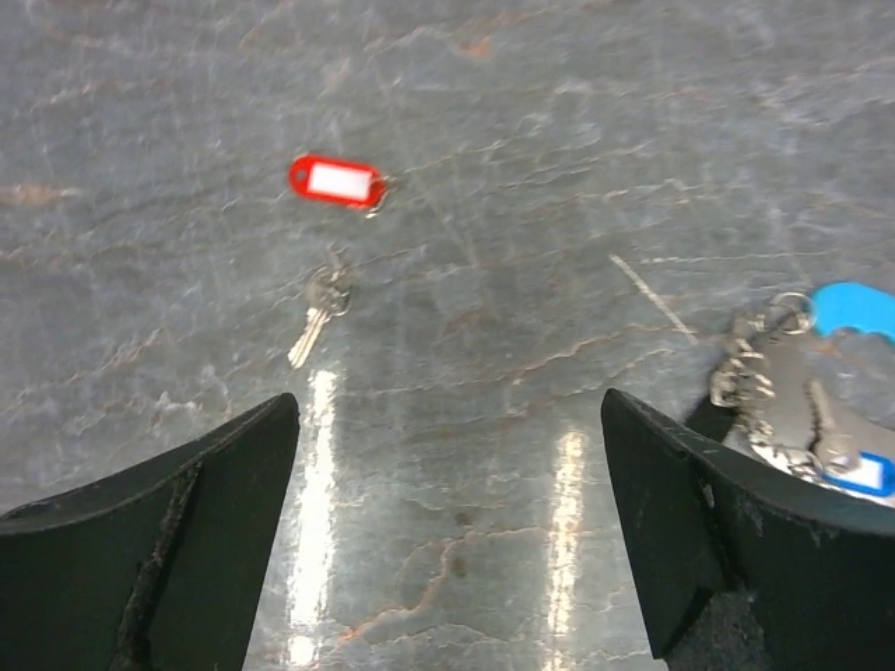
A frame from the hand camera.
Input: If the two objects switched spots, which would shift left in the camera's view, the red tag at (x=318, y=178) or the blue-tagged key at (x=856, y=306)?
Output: the blue-tagged key
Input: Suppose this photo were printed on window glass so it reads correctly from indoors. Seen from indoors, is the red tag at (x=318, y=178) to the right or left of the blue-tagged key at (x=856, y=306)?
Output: left
